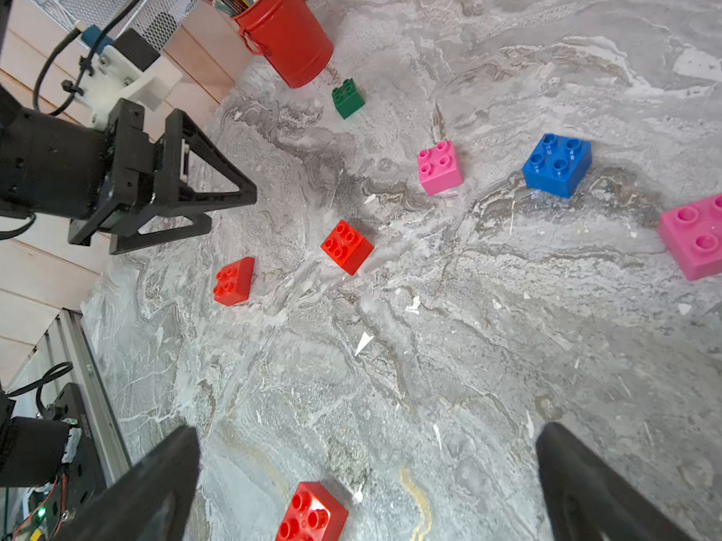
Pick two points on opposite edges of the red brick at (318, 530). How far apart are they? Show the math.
Real span ~ 3.8 cm
Edges: (284, 517), (338, 538)
Span in the image = sqrt((338 - 284)**2 + (538 - 517)**2) = 58 px
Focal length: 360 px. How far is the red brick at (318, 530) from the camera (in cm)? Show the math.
Distance from the camera = focal length * real span / span in the image = 360 * 3.8 / 58 = 23.6 cm
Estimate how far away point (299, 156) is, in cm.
46.3
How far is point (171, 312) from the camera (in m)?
0.456
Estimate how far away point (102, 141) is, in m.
0.223
